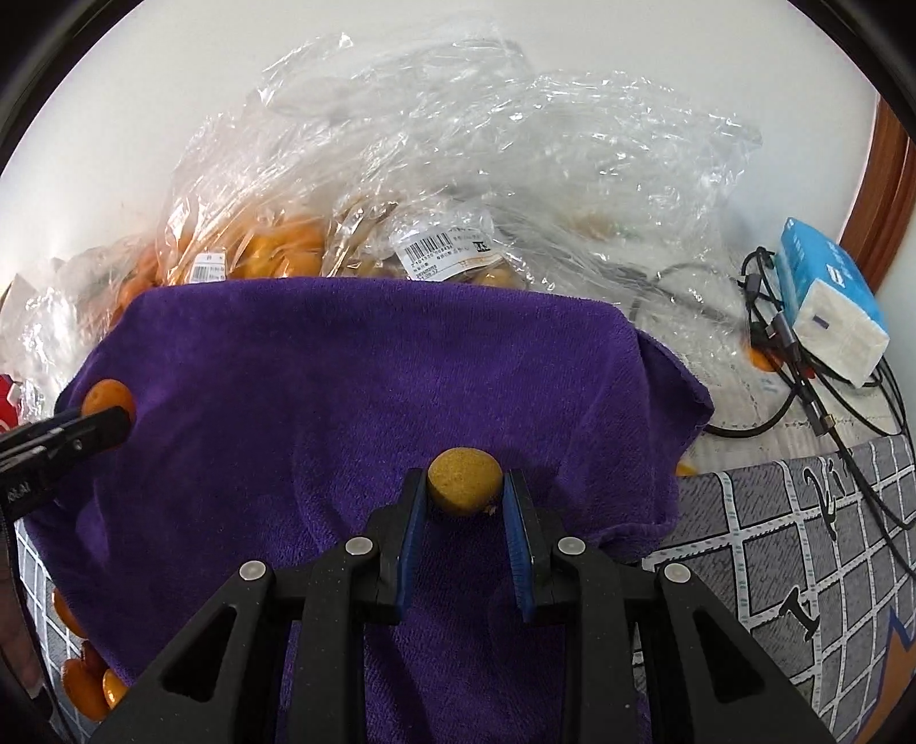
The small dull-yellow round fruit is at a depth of eleven centimetres.
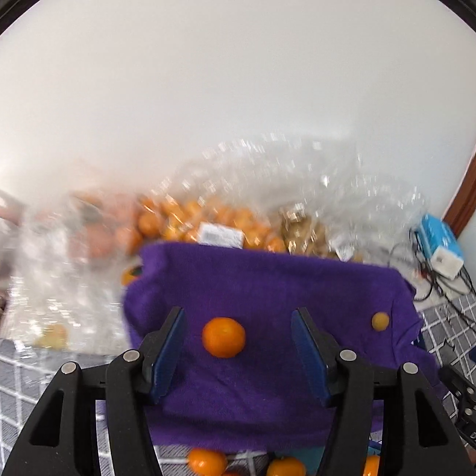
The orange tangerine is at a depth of nineteen centimetres.
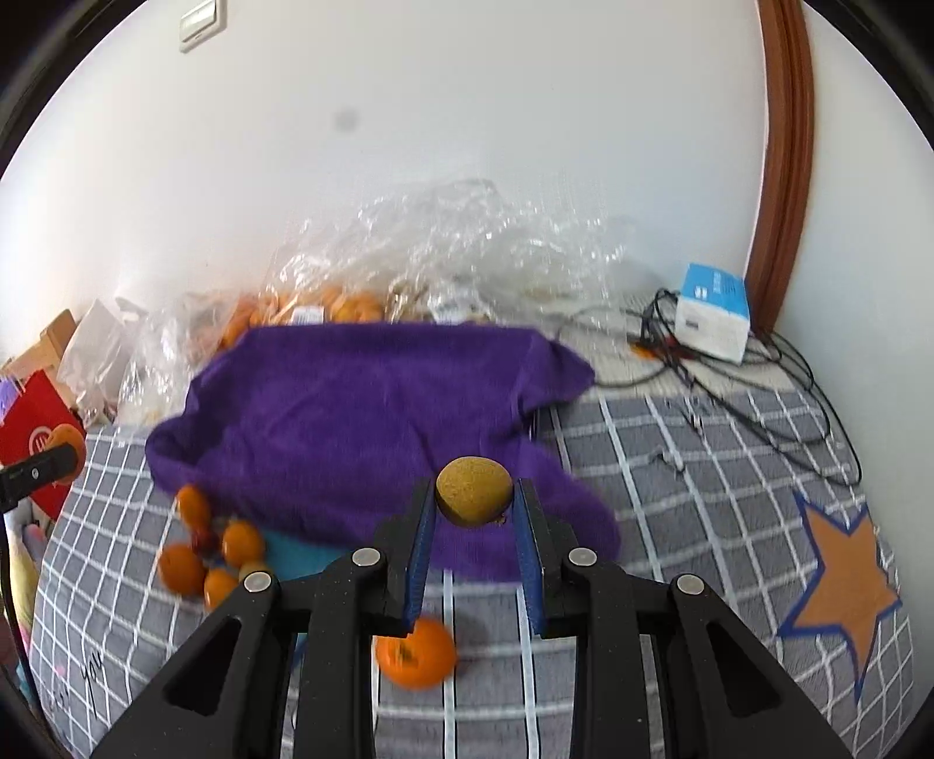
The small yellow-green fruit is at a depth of eleven centimetres.
